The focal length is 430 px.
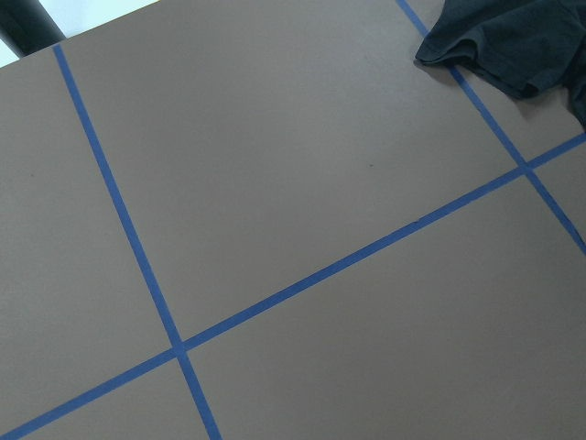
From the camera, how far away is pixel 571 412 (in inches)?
15.15

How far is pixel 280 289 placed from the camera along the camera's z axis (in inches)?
16.71

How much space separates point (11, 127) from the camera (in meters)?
0.485

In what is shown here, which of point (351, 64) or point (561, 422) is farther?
point (351, 64)

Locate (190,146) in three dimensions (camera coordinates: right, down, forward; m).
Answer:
(-0.114, -0.085, 0.472)

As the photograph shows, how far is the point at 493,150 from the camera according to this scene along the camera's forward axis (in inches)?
18.20

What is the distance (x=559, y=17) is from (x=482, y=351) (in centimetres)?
39.8

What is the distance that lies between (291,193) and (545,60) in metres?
0.329

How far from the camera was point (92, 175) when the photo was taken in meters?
0.465

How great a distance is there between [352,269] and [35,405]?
1.077ft

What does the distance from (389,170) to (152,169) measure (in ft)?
0.845

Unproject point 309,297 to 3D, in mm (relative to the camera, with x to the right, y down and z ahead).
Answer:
(15, 74, 421)

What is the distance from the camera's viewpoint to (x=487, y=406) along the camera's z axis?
38.8cm

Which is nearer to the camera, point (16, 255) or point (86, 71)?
point (16, 255)

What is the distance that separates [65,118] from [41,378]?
0.280 metres

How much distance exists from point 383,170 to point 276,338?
207 millimetres

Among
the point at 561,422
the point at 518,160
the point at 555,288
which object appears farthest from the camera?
the point at 518,160

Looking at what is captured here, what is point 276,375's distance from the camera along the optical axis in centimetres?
40.1

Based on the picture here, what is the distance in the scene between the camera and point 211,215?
44.8 centimetres

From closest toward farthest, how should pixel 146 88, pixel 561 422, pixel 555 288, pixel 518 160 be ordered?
pixel 561 422 → pixel 555 288 → pixel 518 160 → pixel 146 88

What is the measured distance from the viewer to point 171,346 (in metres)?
0.410

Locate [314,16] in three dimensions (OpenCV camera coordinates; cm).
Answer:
(2.6, -25.0, 51.9)
